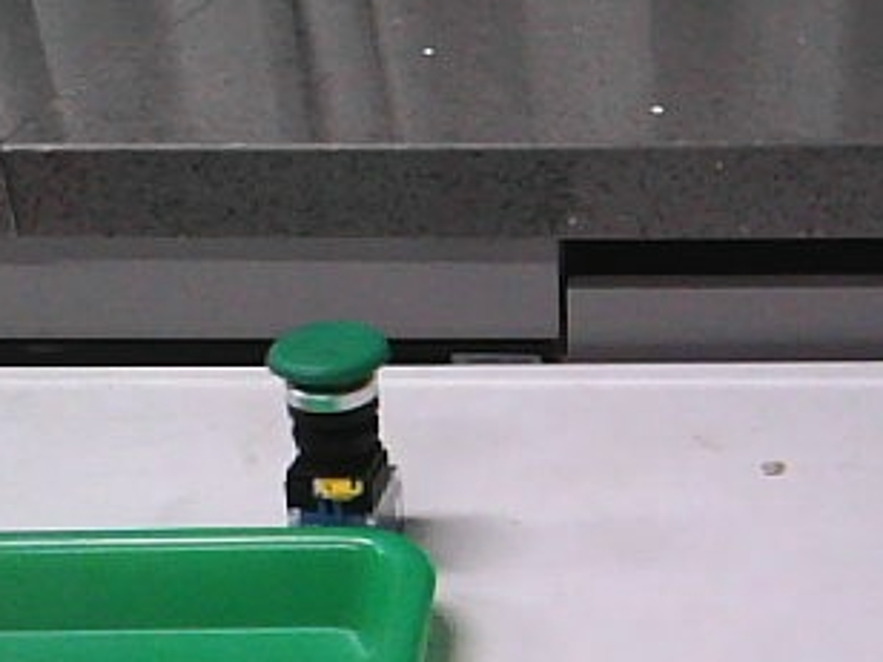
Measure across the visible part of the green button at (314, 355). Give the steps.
Real span ≈ 3.7 cm
Edge pixels: (268, 355), (388, 355)
Span in the image = 388 − 268 = 120 px
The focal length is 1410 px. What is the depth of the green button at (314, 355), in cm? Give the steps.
Depth = focal length × real span / span in the image = 1410 × 3.7 / 120 = 43.5 cm
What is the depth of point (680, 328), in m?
0.608
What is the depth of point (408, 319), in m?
0.609
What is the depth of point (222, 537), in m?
0.438
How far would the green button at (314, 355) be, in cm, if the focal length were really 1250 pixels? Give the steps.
Depth = focal length × real span / span in the image = 1250 × 3.7 / 120 = 38.5 cm
